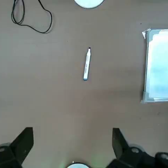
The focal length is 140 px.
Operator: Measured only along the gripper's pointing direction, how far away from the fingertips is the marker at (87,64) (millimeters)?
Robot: 426 mm
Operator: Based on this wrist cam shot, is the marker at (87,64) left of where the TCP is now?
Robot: no
